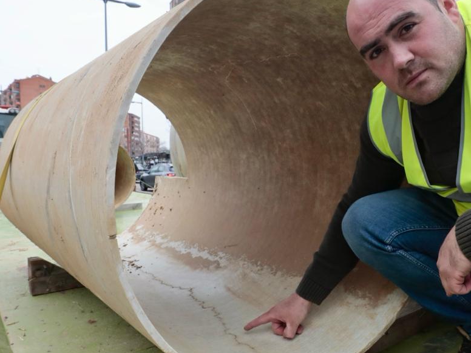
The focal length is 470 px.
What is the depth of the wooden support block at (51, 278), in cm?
287.5
